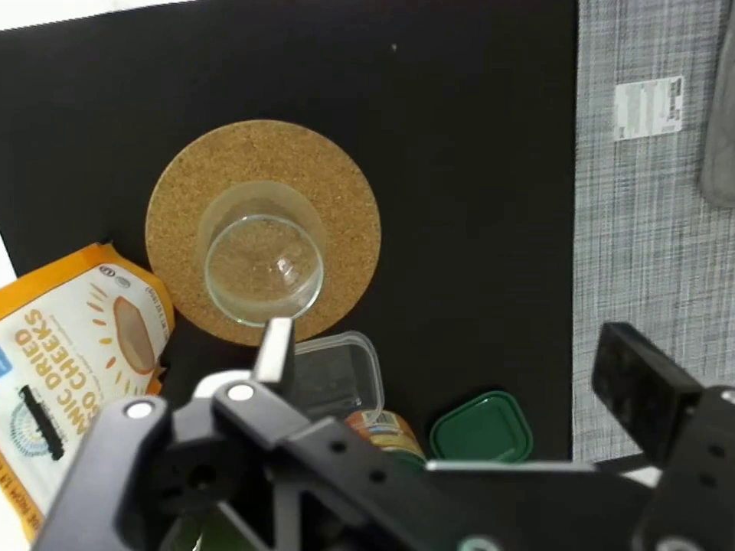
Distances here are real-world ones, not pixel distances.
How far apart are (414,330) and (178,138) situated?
0.250m

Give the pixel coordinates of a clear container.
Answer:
[341,374]

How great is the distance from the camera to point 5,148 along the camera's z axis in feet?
1.268

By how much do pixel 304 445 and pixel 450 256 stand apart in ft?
1.314

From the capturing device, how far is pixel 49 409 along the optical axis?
29.3 cm

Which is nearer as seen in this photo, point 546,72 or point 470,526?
point 470,526

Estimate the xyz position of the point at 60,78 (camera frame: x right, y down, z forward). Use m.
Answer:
(-0.214, -0.138, 0.381)

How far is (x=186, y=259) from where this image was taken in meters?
0.425

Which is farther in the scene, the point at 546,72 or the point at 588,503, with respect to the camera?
the point at 546,72

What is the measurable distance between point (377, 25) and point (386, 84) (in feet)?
0.136

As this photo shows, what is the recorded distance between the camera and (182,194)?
0.411m

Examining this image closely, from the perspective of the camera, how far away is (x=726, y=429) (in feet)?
0.335

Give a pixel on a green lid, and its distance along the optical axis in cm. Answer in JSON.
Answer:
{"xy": [481, 428], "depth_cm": 53.5}

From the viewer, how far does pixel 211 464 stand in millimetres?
112

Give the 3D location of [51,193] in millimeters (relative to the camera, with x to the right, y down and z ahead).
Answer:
(-232, -60, 401)

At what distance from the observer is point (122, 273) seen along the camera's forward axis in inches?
15.76

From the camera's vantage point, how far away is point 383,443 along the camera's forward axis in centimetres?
45.8

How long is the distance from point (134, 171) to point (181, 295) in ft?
0.328
